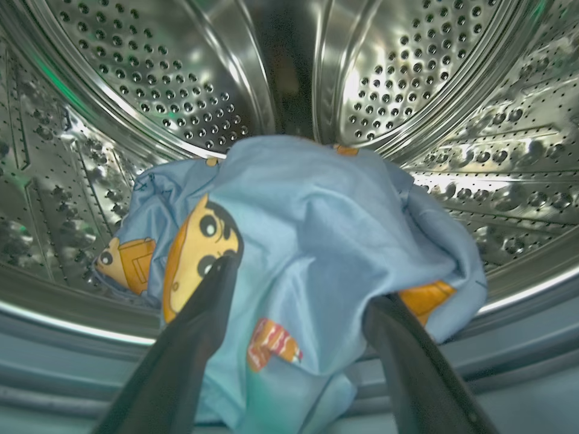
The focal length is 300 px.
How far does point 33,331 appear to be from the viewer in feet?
0.365

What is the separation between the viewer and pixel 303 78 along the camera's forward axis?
0.310 meters

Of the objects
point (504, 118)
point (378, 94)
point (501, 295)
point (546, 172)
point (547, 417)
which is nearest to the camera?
point (547, 417)

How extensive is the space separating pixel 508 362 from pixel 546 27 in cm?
31.2

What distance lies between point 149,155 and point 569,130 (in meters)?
0.420

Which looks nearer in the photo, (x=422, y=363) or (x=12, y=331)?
(x=422, y=363)

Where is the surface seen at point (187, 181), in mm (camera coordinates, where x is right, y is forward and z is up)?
(-72, 208, 25)

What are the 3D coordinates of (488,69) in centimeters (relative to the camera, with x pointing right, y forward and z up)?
(21.6, 29.7, 16.1)

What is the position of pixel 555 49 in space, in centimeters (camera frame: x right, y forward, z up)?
(24.1, 23.8, 15.3)

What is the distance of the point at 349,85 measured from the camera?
0.322m

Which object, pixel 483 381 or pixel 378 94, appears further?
pixel 378 94

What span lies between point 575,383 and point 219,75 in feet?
1.201

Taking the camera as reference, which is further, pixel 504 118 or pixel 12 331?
pixel 504 118

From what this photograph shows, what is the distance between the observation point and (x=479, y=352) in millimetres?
117

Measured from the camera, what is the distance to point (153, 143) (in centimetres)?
36.8

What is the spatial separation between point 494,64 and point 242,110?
285 mm

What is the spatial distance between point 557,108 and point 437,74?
0.414ft

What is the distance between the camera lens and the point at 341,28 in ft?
0.885

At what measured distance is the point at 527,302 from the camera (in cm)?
11.7

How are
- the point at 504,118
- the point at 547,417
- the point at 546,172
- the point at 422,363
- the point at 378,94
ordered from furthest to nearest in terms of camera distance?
the point at 378,94, the point at 504,118, the point at 546,172, the point at 547,417, the point at 422,363

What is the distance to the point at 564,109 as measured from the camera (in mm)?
227

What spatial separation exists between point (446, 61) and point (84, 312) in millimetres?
387

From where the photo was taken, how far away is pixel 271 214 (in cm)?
10.6
